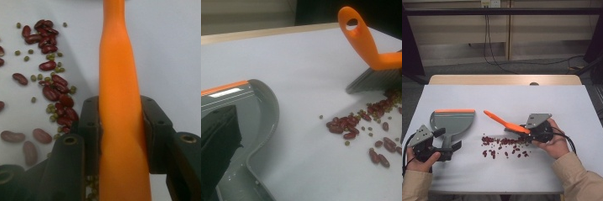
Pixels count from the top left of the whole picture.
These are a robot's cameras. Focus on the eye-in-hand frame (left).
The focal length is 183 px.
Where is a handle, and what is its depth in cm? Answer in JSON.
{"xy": [118, 75], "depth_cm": 8.9}
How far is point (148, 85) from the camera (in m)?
0.19
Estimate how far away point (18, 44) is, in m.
0.18
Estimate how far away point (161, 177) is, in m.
0.14
